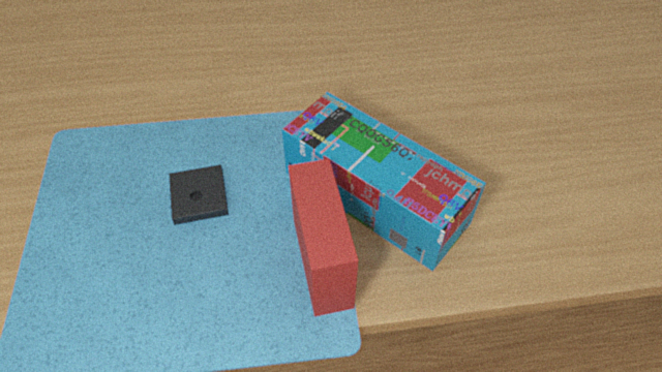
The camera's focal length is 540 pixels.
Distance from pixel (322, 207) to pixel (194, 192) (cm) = 20.1 centimeters
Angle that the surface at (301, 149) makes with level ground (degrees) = 89°
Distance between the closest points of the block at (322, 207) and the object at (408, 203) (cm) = 1.4 centimeters
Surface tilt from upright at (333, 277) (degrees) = 0°
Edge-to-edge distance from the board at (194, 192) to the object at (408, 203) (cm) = 7.8 centimeters
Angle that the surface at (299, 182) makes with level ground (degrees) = 0°
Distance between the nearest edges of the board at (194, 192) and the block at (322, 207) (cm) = 7.8 centimeters
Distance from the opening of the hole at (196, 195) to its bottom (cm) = 0.7 centimeters
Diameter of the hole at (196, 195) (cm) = 1.5 centimeters
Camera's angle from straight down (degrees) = 37°
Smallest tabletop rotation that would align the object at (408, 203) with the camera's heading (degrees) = 50°
